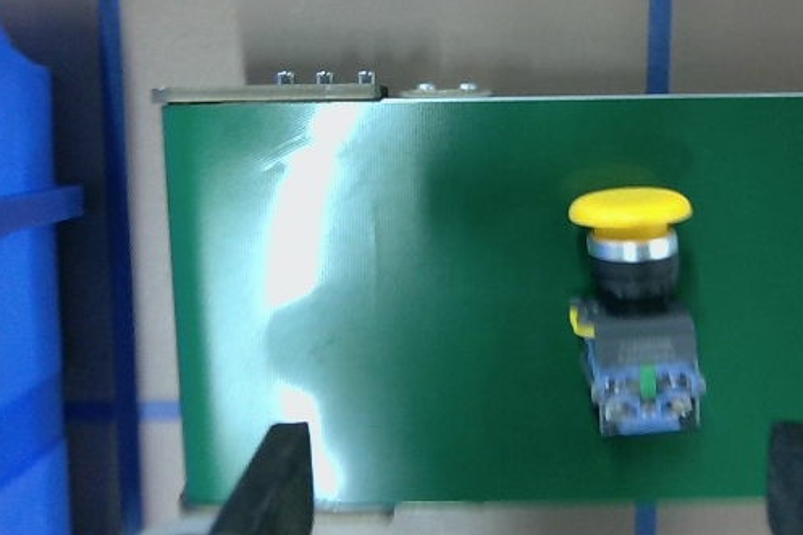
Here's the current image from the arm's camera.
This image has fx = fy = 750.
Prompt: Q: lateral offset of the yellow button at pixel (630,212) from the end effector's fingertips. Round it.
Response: 4 cm to the right

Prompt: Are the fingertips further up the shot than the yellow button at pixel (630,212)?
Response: no

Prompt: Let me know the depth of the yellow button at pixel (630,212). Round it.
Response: 26 cm

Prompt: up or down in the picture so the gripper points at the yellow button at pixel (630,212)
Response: up

